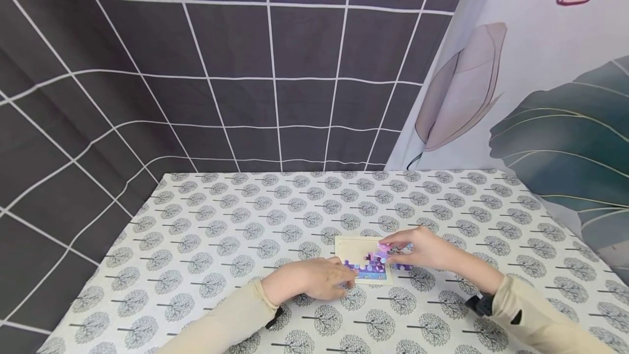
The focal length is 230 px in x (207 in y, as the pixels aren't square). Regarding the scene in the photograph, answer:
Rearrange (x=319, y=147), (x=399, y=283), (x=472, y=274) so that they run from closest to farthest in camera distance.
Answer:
(x=472, y=274) < (x=399, y=283) < (x=319, y=147)

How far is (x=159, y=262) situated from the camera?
478mm

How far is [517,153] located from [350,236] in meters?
0.515

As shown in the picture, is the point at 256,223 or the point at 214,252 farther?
the point at 256,223

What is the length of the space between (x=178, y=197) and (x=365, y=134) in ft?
1.688

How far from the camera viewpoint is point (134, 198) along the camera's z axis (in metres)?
0.563

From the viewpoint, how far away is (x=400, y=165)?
0.656 meters

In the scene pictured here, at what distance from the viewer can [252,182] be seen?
25.49 inches

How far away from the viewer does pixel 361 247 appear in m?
0.501

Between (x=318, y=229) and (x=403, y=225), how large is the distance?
201mm

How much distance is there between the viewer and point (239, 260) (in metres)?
0.481

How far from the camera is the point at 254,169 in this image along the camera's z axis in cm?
66.6

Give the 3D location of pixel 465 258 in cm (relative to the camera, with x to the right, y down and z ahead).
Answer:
(23.9, 14.0, 35.8)

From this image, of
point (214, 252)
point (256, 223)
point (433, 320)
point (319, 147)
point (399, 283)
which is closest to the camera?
point (433, 320)

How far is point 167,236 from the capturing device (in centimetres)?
51.9

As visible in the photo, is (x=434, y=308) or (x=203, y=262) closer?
(x=434, y=308)

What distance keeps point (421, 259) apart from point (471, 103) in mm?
386

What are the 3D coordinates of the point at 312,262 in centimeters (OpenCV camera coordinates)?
(0.2, 15.3, 37.0)

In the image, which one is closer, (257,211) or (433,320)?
(433,320)

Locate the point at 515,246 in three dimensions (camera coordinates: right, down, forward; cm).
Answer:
(43.9, 16.5, 49.5)

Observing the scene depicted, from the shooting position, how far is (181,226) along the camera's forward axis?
0.540m

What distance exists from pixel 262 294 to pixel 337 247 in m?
0.223

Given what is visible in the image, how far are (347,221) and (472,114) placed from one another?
1.283 feet
